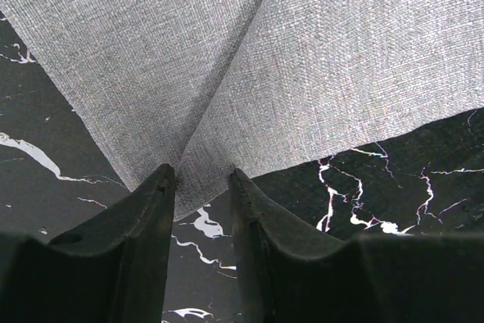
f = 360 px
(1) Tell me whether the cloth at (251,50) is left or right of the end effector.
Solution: right
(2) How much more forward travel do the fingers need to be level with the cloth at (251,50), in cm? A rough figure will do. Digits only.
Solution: 2
